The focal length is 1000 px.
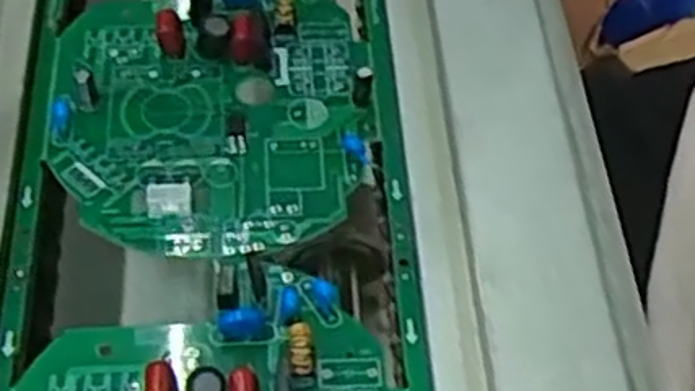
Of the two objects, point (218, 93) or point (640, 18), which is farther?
point (640, 18)

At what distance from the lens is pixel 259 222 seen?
0.242 meters

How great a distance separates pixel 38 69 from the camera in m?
0.265

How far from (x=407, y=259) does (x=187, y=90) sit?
75 mm

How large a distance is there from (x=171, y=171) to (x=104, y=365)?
0.053m

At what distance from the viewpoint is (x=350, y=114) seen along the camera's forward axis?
0.262 meters

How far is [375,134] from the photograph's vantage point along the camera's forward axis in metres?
0.261

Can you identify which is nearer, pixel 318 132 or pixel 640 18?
pixel 318 132

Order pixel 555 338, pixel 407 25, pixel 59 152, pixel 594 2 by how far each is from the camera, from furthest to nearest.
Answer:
pixel 594 2 > pixel 407 25 > pixel 59 152 > pixel 555 338

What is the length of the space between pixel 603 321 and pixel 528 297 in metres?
0.017

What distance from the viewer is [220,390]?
206 mm

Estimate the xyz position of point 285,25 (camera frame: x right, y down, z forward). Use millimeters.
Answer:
(-17, -47, 274)

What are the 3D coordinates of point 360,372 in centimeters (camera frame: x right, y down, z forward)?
(0.3, 3.9, 22.2)

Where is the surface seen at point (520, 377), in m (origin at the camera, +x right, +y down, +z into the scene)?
(0.036, 0.038, 0.212)

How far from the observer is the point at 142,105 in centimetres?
25.9

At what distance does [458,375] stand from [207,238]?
68 millimetres

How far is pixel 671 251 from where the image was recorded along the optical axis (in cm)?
34.2

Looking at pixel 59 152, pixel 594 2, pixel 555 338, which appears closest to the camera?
pixel 555 338

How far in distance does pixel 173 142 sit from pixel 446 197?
0.070m

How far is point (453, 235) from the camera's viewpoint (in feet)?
0.782

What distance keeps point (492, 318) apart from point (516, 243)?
0.020 meters

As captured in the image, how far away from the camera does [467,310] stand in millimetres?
223

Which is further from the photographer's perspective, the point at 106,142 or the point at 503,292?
the point at 106,142
